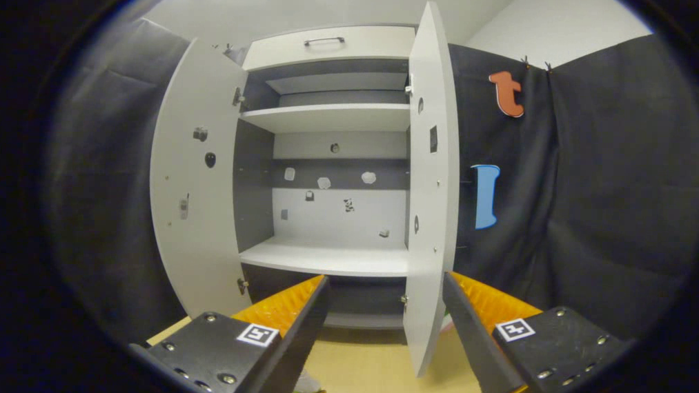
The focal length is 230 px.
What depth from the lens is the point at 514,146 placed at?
0.806m

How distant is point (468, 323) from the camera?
0.088 m

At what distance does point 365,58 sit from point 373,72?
0.359 feet

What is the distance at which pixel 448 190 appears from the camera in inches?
9.87

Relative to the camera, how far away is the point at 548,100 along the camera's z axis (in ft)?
2.369

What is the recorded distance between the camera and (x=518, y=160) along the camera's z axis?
821 millimetres

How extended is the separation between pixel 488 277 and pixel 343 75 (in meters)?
1.234

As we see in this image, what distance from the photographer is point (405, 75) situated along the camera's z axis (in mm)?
617

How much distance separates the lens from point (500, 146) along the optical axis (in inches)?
31.91

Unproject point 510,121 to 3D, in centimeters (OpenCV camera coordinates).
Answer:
(75.2, -40.6, 78.7)

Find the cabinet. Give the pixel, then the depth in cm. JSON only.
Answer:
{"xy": [330, 257], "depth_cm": 70.9}

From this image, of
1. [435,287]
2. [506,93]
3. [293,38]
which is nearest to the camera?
[435,287]

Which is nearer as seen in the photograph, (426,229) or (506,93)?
(426,229)

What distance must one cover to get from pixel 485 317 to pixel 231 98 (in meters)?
0.700

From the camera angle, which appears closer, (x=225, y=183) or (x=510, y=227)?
(x=225, y=183)

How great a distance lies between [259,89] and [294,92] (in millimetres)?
181

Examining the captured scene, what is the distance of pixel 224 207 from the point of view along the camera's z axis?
54.6 cm

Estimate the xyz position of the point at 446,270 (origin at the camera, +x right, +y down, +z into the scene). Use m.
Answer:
(0.125, 0.114, 0.258)
